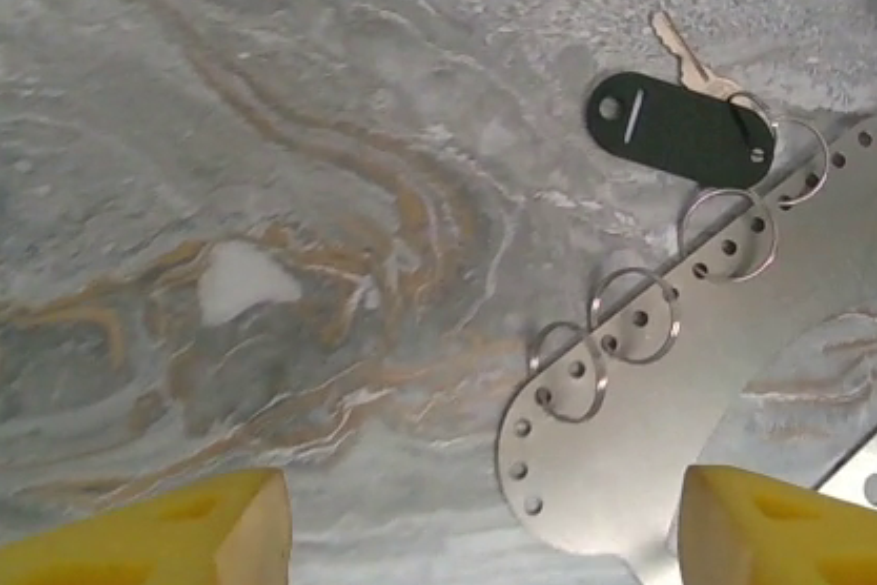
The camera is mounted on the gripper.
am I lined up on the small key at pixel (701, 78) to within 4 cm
nope
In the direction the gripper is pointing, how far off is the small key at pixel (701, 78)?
about 0.143 m
